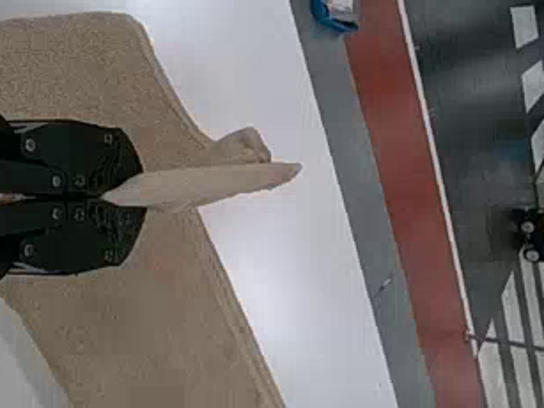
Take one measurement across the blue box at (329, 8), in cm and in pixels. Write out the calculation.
True size ≈ 23.4 cm
Edge pixels: (312, 8), (357, 8)
Apparent size = 357 - 312 = 45 px
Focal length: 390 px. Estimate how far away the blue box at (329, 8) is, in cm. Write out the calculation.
Distance = focal length * true size / apparent size = 390 * 23.4 / 45 = 202.8 cm
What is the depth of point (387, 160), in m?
2.497
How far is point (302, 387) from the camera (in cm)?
48.5
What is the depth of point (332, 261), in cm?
54.2
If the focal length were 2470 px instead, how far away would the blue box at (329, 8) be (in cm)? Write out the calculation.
Distance = focal length * true size / apparent size = 2470 * 23.4 / 45 = 1284.4 cm
